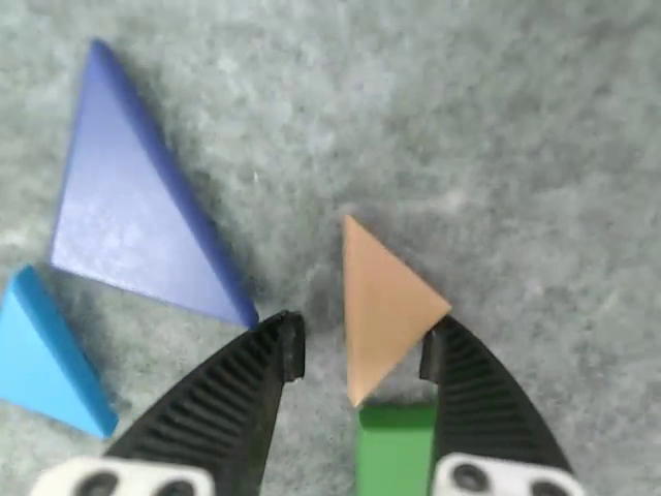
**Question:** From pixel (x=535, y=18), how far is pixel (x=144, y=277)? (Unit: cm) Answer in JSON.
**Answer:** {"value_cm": 9.9}

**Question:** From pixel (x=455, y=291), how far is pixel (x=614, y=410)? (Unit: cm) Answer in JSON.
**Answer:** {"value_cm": 5.6}

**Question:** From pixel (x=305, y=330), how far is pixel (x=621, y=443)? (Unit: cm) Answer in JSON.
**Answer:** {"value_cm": 9.2}

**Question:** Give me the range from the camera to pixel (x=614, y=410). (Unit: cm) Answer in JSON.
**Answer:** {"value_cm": 12.3}

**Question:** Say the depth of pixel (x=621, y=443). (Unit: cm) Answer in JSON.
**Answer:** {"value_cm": 12.7}

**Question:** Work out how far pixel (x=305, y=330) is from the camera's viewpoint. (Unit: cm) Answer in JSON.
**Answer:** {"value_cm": 11.8}

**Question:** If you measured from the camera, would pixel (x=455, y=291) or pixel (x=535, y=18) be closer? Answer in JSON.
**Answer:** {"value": "pixel (x=535, y=18)"}

